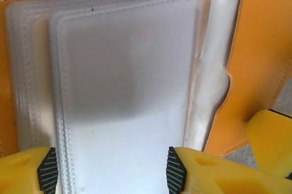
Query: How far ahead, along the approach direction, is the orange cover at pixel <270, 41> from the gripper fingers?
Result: about 58 mm
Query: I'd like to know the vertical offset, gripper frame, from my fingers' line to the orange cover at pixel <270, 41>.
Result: 19 mm up
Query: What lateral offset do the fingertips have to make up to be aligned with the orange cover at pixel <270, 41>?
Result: 77 mm to the right
